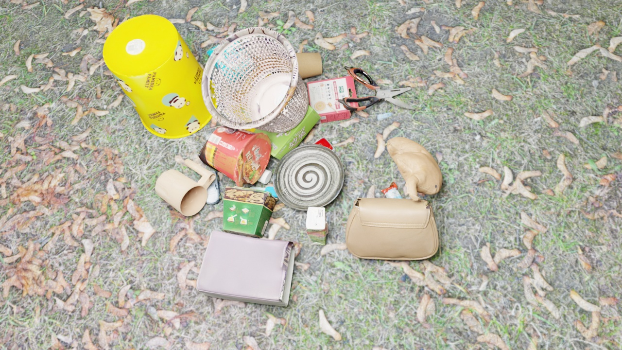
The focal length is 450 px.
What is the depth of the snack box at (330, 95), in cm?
120.2
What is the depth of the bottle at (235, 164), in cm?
115.4
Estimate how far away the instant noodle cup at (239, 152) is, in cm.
107.0
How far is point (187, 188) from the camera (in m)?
1.068
